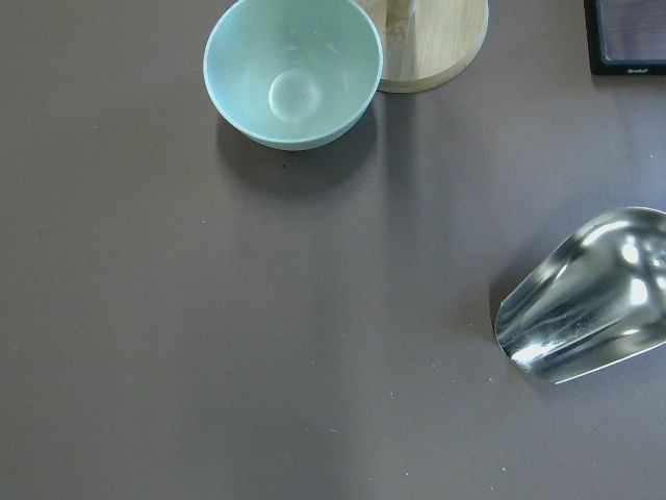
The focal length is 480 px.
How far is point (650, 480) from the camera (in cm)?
34.6
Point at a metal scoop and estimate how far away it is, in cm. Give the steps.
Pixel: (583, 302)
Edges: (567, 239), (614, 363)
Size in the image = sqrt((614 - 567)^2 + (363 - 239)^2) = 133 px
Actual size: about 9.3 cm
Depth = focal length * actual size / size in the image = 480 * 9.3 / 133 = 33.6 cm
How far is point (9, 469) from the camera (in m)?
0.364
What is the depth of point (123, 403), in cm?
37.1
